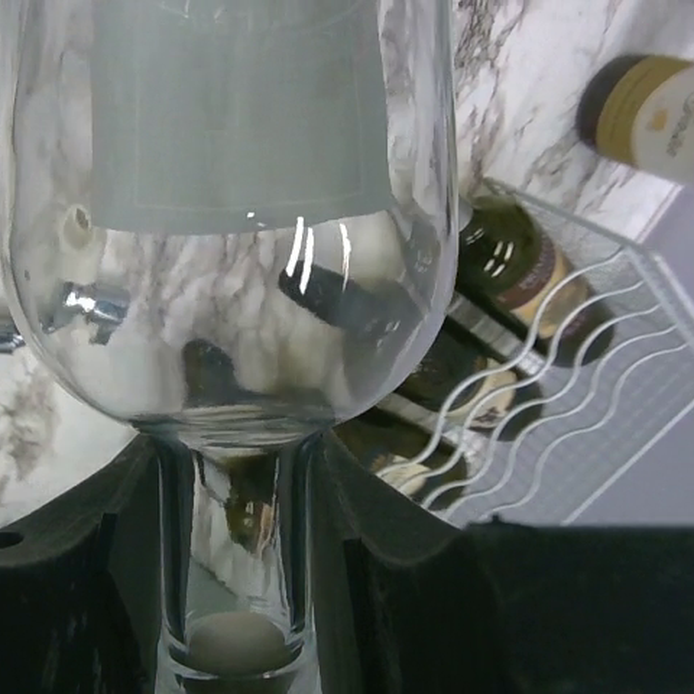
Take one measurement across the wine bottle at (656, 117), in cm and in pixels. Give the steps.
Actual span ≈ 7.8 cm
Edge pixels: (646, 171), (669, 56)
Span in pixels = √((669 − 646)² + (171 − 56)²) = 117 px
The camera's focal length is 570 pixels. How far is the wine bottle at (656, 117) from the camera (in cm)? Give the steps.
Depth = focal length × actual span / span in pixels = 570 × 7.8 / 117 = 38.0 cm
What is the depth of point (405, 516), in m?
0.078
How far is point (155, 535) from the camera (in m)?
0.108
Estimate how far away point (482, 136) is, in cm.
41.3
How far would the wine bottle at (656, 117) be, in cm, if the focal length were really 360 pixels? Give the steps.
Depth = focal length × actual span / span in pixels = 360 × 7.8 / 117 = 24.0 cm
